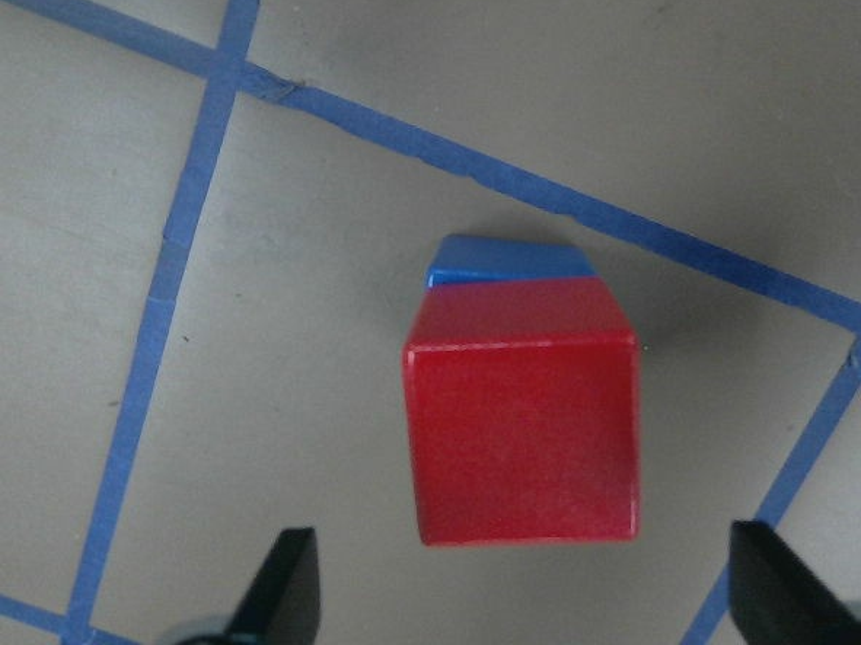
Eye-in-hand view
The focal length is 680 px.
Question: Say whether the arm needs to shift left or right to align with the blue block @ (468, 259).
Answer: left

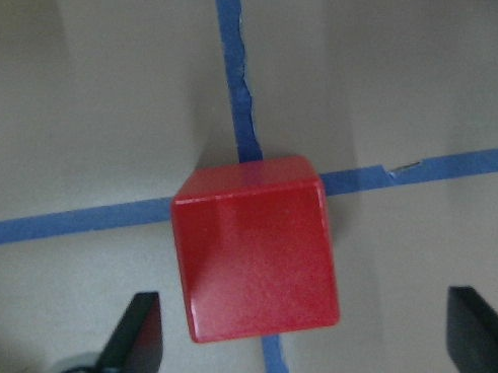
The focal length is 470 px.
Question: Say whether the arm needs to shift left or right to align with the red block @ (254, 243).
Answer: left

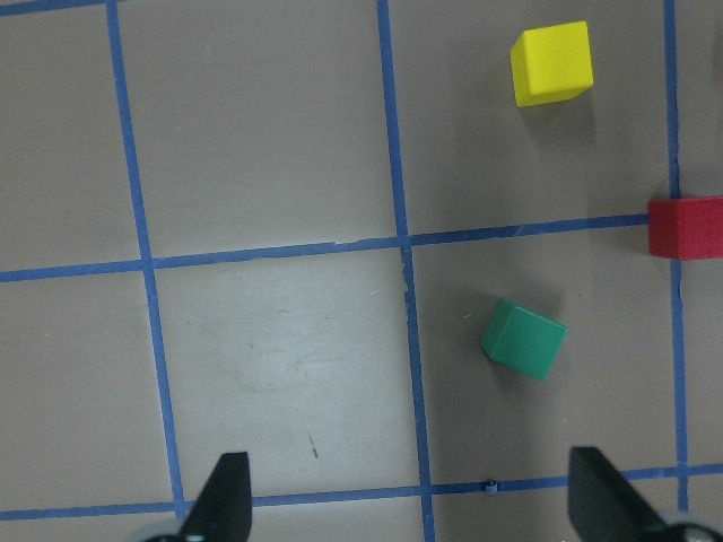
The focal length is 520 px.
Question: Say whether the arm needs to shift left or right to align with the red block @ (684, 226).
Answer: right

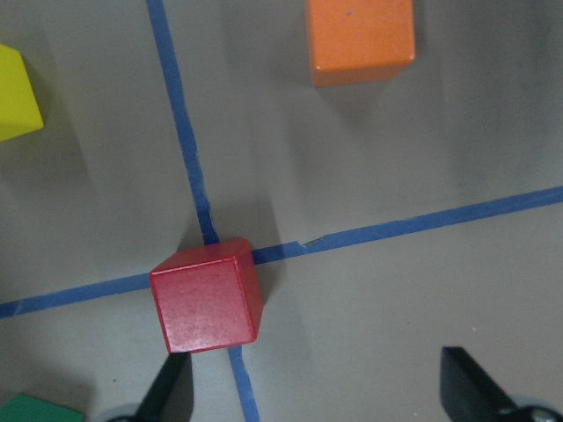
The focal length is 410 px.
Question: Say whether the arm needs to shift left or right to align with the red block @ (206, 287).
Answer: left

